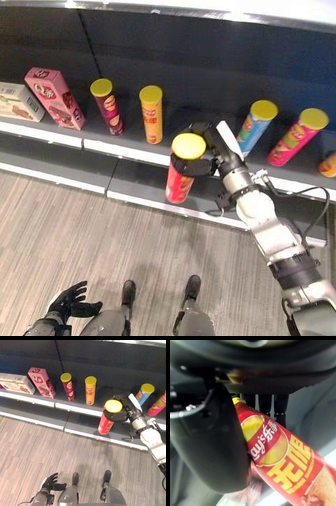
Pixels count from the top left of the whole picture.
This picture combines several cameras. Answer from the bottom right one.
What depth does the camera see the surface at (217, 487) at in inches?
2.8
I'd like to know the distance between the surface at (217, 487) and the surface at (295, 489). (in inches)
2.2
From this vantage point, how far off is the surface at (266, 429) in inches?
3.2
Please compute the straight-line distance between the surface at (266, 429) and the surface at (317, 497). (in inches)
2.4
From where this photo was taken, how far away is the surface at (240, 465) in inches?
2.7
camera to the surface at (319, 474) distance pls
(in inches)
2.9
In the actual world, the surface at (319, 474) is how far from the surface at (323, 462) in inches?
0.4
camera to the surface at (295, 489) distance pls
(in inches)
2.9
